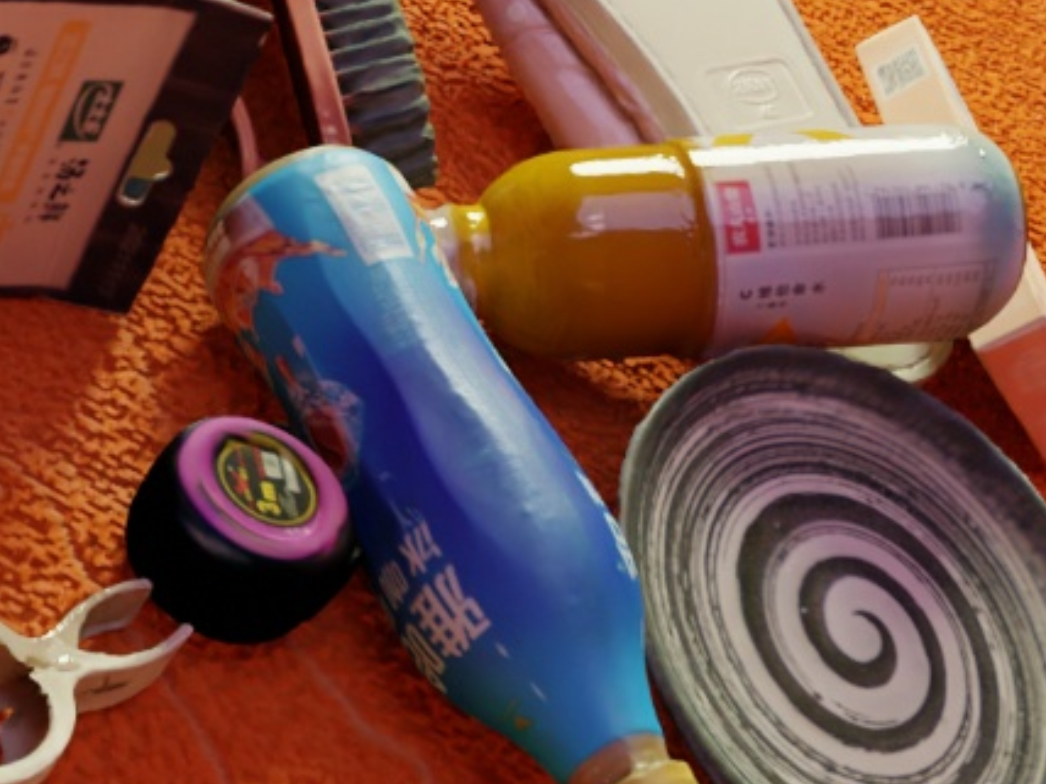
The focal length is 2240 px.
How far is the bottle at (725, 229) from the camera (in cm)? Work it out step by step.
Edges: (446, 256), (1024, 225)
Physical size ≈ 17.7 cm
Size in pixels = √((1024 − 446)² + (256 − 225)²) = 579 px
Depth = focal length × physical size / size in pixels = 2240 × 17.7 / 579 = 68.5 cm
